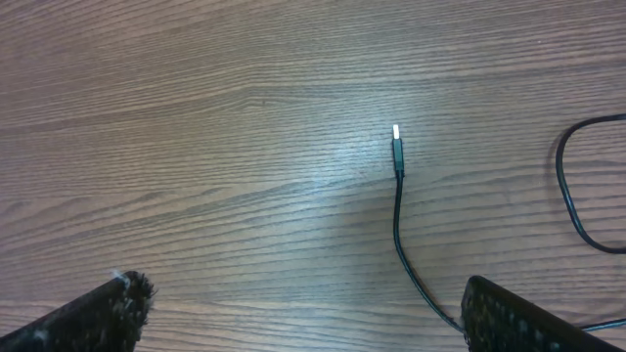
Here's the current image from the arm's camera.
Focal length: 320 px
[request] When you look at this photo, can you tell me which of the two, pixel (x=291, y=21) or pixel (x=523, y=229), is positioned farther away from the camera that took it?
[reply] Pixel (x=291, y=21).
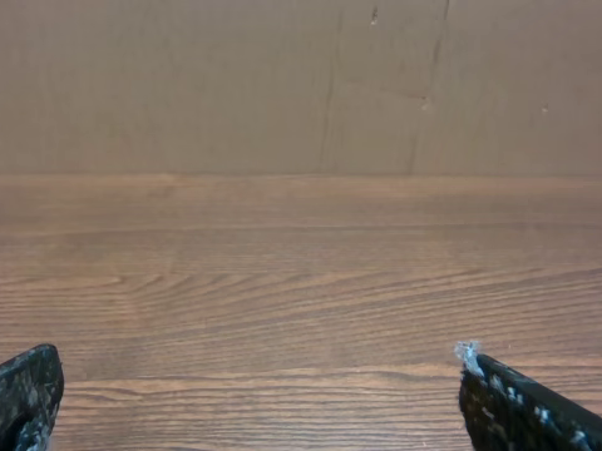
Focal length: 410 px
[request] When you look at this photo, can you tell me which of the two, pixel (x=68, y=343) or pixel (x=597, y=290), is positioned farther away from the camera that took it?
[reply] Pixel (x=597, y=290).
